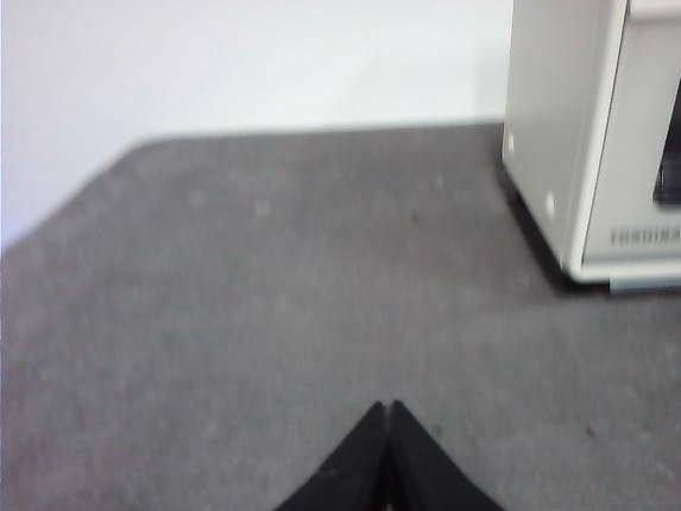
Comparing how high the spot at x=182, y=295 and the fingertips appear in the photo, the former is higher.
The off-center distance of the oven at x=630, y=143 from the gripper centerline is 12.6 centimeters right.
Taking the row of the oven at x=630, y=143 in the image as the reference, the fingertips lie below it.
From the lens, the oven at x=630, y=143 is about 28.7 centimeters away.
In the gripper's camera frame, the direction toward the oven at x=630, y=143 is up.
